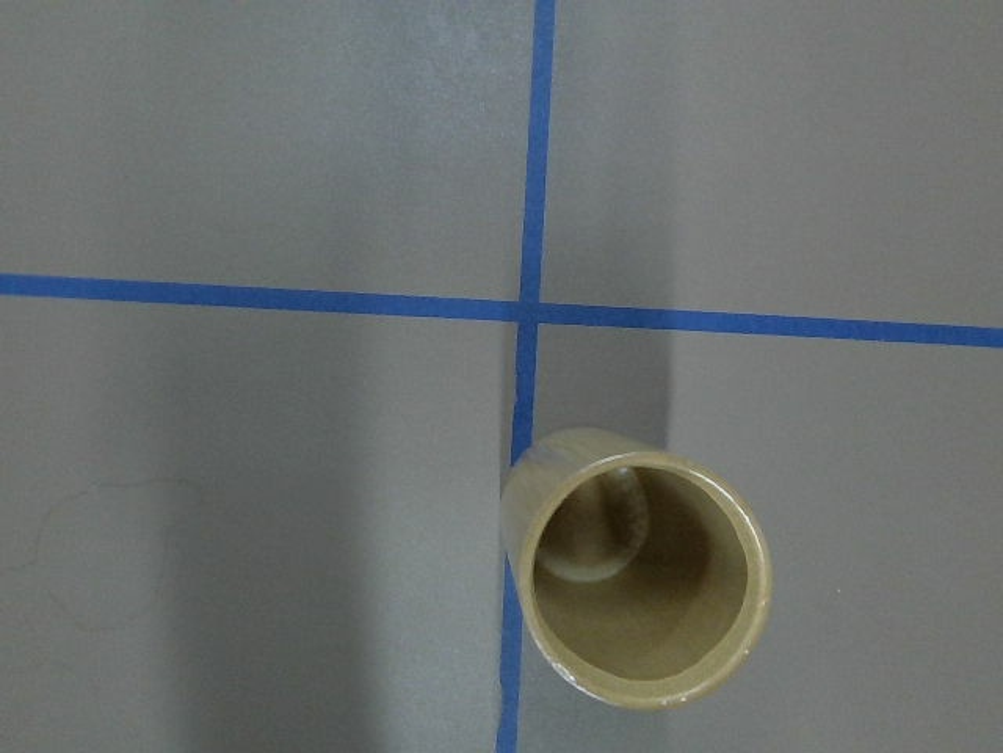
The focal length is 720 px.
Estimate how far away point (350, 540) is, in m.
0.35
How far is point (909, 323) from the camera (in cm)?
36.8
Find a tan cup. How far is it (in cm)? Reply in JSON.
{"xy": [638, 556], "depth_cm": 34.7}
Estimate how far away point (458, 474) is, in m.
0.36
